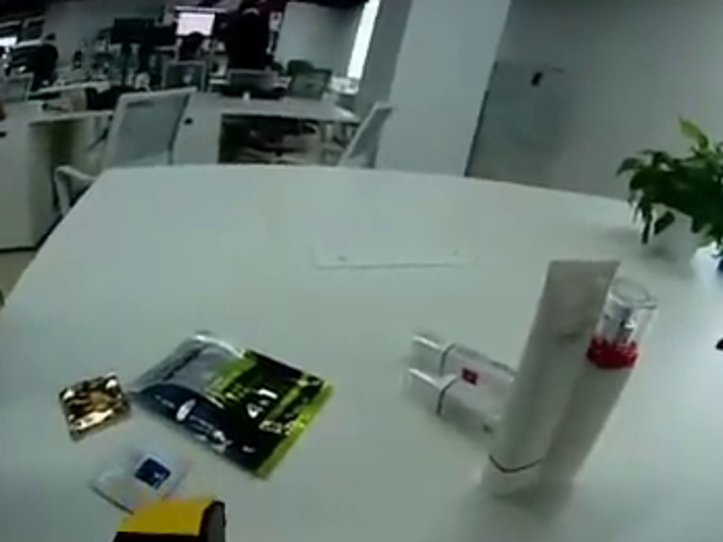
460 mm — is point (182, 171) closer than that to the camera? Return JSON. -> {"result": false}
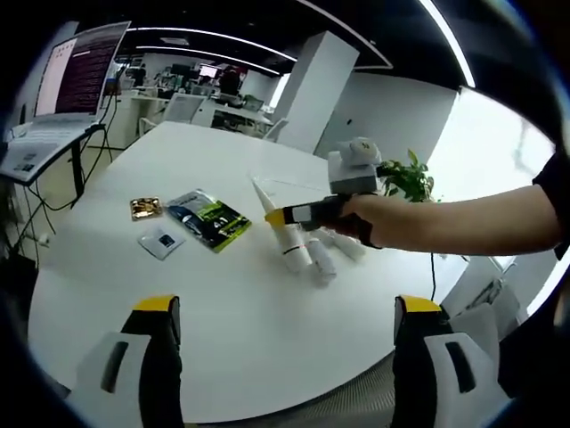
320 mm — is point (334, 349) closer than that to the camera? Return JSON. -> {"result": true}
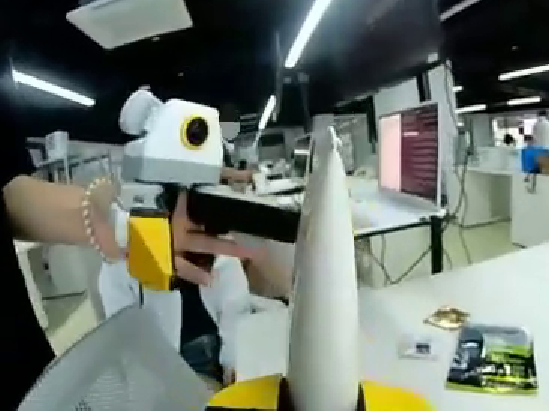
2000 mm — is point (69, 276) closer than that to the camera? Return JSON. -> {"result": false}
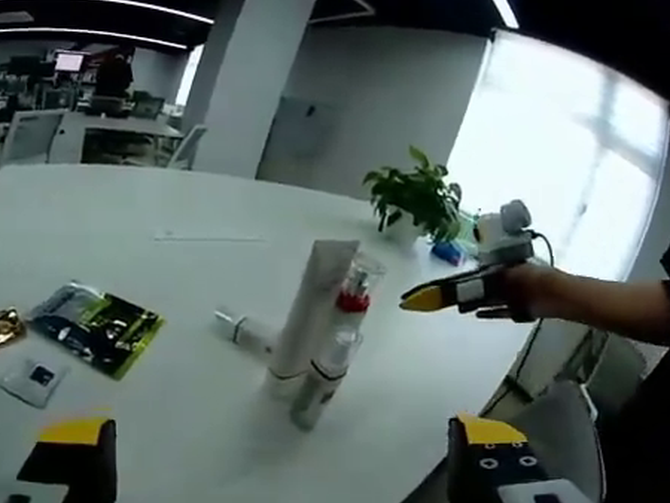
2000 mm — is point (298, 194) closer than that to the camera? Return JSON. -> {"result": true}
